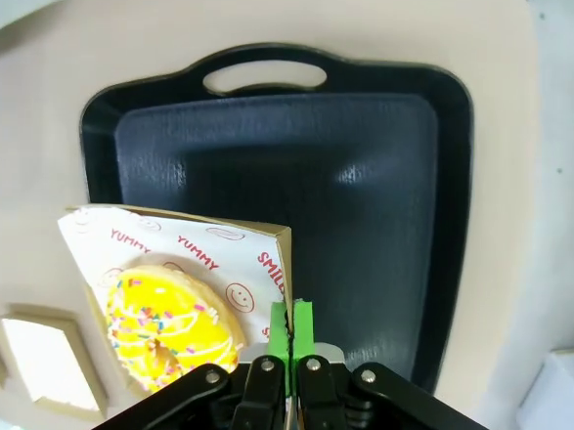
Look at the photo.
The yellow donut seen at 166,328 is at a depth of 0.16 m.
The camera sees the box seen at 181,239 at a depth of 0.15 m.
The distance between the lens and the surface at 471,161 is 0.22 m.
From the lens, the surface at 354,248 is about 0.27 m away.
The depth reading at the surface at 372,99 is 0.24 m.
